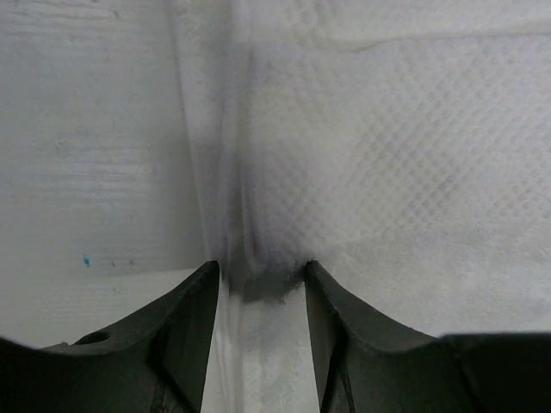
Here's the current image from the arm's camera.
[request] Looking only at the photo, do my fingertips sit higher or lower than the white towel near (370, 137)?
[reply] lower
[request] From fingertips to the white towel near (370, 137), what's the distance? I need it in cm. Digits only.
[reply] 7.0
